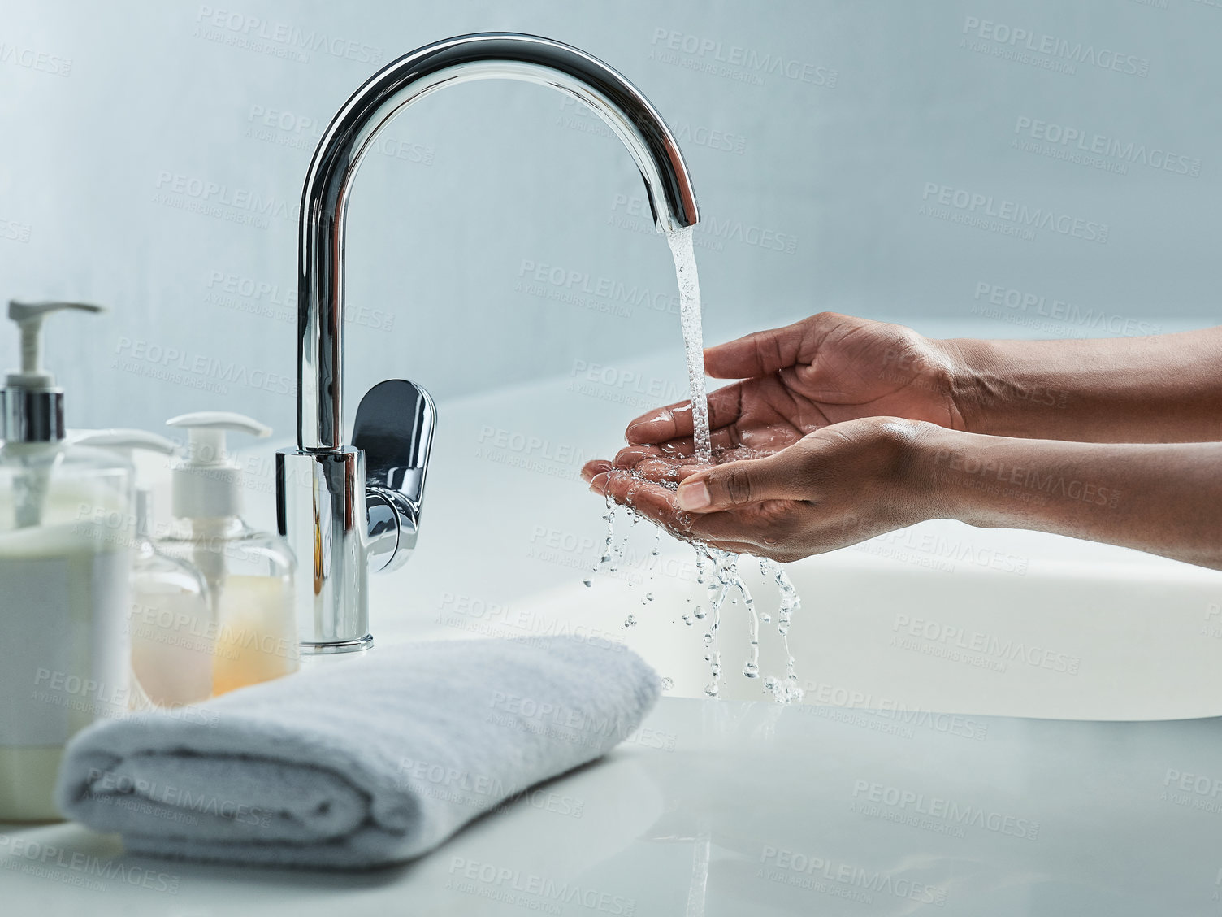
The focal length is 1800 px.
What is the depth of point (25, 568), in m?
0.666
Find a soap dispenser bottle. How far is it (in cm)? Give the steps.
Position in the image: (30, 592)
Endpoints: (13, 816), (43, 302)
Span in the image = sqrt((43 - 13)^2 + (816 - 302)^2) = 515 px
Physical span: about 19.2 cm
Distance from the camera = focal length * physical span / span in the image = 1800 * 19.2 / 515 = 67.1 cm
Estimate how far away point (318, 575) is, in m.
0.907
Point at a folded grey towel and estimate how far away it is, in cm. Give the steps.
Position in the image: (354, 754)
Endpoints: (60, 810), (656, 693)
Span in the image = sqrt((656 - 60)^2 + (810 - 693)^2) = 607 px
Physical span: about 22.5 cm
Distance from the camera = focal length * physical span / span in the image = 1800 * 22.5 / 607 = 66.7 cm
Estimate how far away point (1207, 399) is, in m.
1.273
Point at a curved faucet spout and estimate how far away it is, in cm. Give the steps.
Position in the image: (380, 114)
Endpoints: (299, 295), (602, 63)
Span in the image = sqrt((602 - 299)^2 + (295 - 63)^2) = 382 px
Physical span: about 18.6 cm
Distance from the camera = focal length * physical span / span in the image = 1800 * 18.6 / 382 = 87.6 cm
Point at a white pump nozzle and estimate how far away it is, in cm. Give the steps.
Position in the image: (210, 464)
Endpoints: (197, 517), (223, 410)
Span in the image = sqrt((223 - 197)^2 + (517 - 410)^2) = 110 px
Physical span: about 4.7 cm
Distance from the camera = focal length * physical span / span in the image = 1800 * 4.7 / 110 = 76.9 cm
